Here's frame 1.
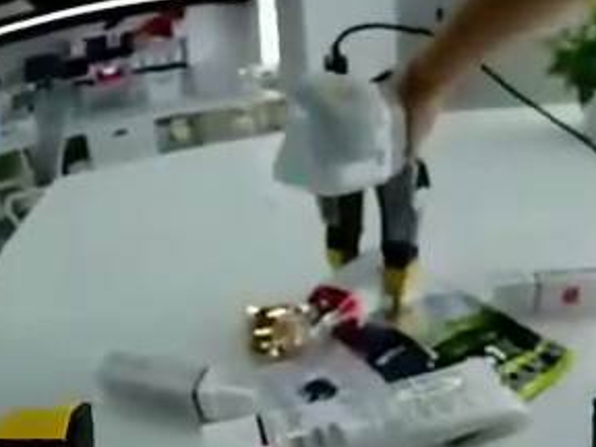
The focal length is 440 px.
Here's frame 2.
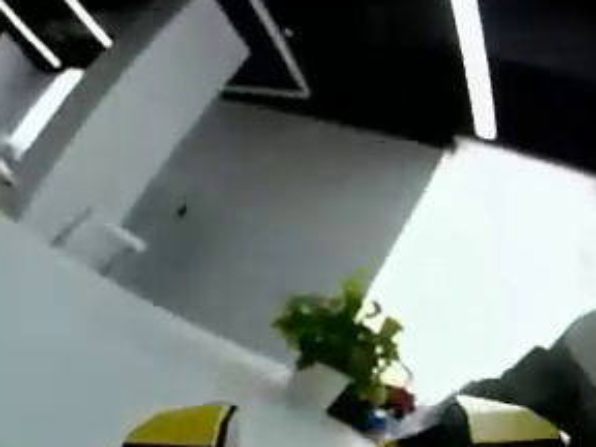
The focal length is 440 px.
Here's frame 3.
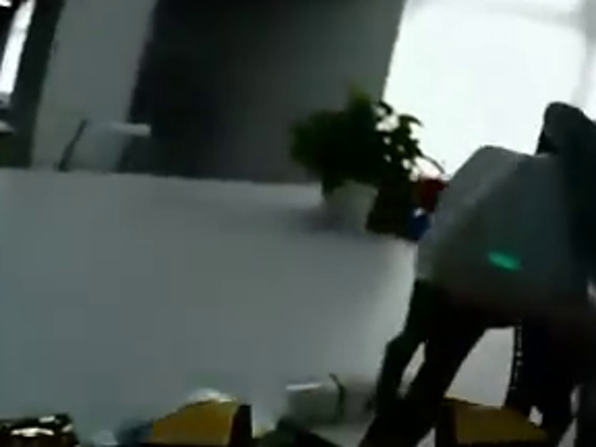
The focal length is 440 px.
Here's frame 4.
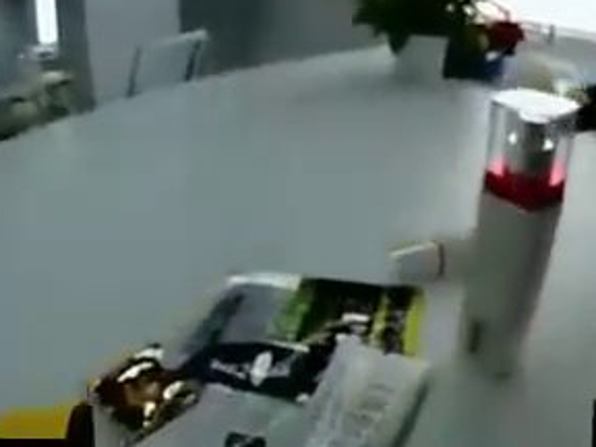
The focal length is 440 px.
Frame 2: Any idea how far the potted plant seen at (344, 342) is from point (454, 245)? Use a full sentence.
distance from the potted plant seen at (344, 342) to point (454, 245) is roughly 168.7 centimeters
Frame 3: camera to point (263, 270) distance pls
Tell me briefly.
Point (263, 270) lies at roughly 62.3 centimeters from the camera.
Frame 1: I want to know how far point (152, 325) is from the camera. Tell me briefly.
The depth of point (152, 325) is 37.2 centimeters.
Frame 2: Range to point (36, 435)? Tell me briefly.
The depth at point (36, 435) is 22.6 centimeters.
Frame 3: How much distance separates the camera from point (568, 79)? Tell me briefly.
Point (568, 79) has a depth from the camera of 195.2 centimeters.
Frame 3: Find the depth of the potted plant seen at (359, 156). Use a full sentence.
From the look of it, the potted plant seen at (359, 156) is 106.2 centimeters from the camera.
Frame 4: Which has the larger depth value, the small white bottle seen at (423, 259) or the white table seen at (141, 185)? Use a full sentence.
Comparing how far the small white bottle seen at (423, 259) and the white table seen at (141, 185) are from the camera, the farther is the white table.
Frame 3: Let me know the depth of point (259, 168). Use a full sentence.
From the look of it, point (259, 168) is 280.5 centimeters from the camera.
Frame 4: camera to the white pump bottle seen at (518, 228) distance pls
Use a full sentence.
The distance from the camera to the white pump bottle seen at (518, 228) is 19.2 centimeters.
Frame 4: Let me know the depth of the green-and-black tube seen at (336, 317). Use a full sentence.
Looking through the camera, the green-and-black tube seen at (336, 317) is about 29.7 centimeters away.
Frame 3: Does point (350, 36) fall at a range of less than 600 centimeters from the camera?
Yes
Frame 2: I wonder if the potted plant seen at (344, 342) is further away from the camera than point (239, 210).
No
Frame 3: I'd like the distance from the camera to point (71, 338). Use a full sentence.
Seen from the camera, point (71, 338) lies at a depth of 31.7 centimeters.
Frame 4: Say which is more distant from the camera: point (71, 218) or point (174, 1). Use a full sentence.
Of point (71, 218) and point (174, 1), the one farther from the camera is point (174, 1).
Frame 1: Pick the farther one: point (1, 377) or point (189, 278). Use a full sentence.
Comparing point (189, 278) and point (1, 377), the more distant object is point (189, 278).
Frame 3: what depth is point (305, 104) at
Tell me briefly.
The depth of point (305, 104) is 264.3 centimeters.
